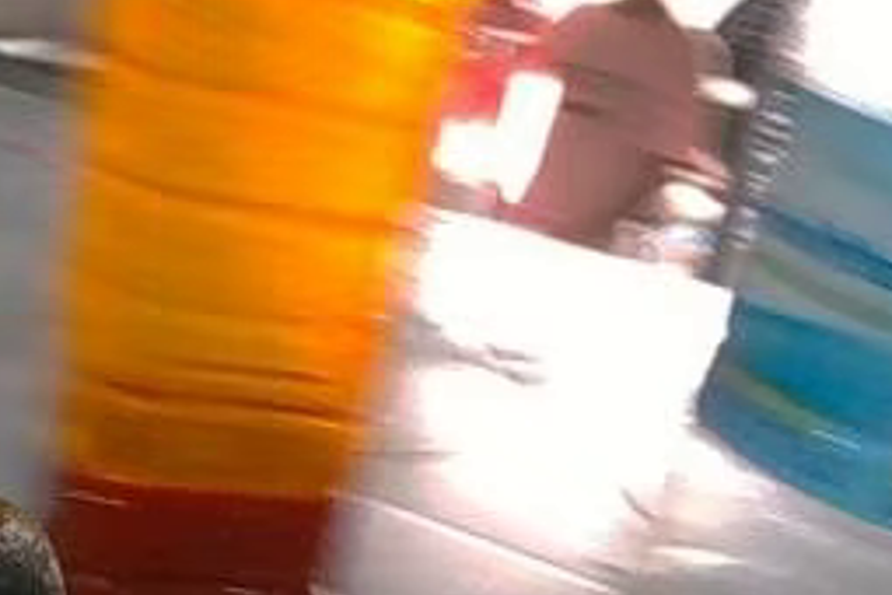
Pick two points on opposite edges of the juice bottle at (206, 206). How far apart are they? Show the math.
Physical size: about 5.4 cm
Edge pixels: (80, 171), (410, 263)
Size in the image = sqrt((410 - 80)^2 + (263 - 171)^2) = 343 px
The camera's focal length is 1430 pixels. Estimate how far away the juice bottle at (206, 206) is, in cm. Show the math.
Distance = focal length * physical size / size in the image = 1430 * 5.4 / 343 = 22.5 cm
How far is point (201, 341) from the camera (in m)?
0.23
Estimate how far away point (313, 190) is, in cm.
21.6
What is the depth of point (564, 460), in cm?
46.8
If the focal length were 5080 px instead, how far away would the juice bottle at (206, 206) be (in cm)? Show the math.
Distance = focal length * physical size / size in the image = 5080 * 5.4 / 343 = 80.0 cm
